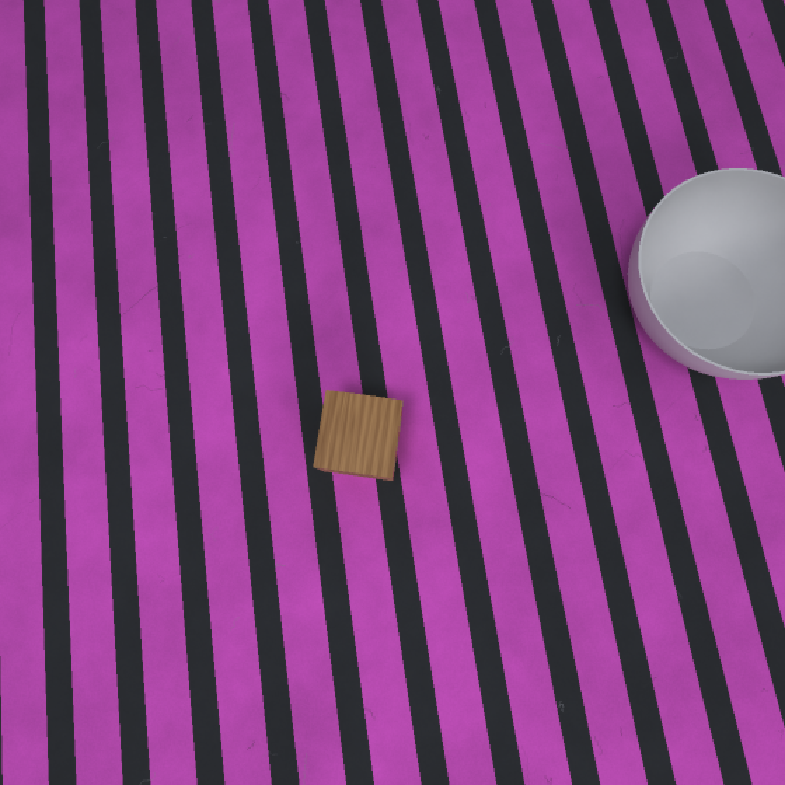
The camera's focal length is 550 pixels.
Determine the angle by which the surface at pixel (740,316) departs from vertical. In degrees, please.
90

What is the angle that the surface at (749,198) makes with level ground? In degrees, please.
72

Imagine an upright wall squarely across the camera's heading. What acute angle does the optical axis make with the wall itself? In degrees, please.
11

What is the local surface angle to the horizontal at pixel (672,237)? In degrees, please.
43

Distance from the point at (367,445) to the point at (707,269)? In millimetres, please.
210

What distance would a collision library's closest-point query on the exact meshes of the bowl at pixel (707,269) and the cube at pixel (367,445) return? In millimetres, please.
122

